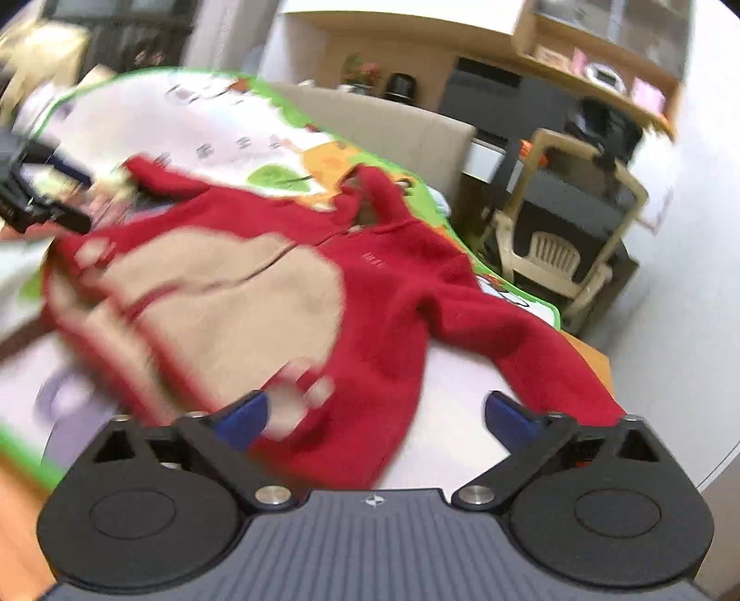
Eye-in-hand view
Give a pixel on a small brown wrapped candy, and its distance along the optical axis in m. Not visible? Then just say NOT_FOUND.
NOT_FOUND
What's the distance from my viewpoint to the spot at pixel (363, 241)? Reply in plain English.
0.432 m.
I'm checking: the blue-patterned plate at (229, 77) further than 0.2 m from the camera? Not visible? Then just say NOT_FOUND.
NOT_FOUND
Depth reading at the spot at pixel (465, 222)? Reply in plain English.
1.579 m or so.
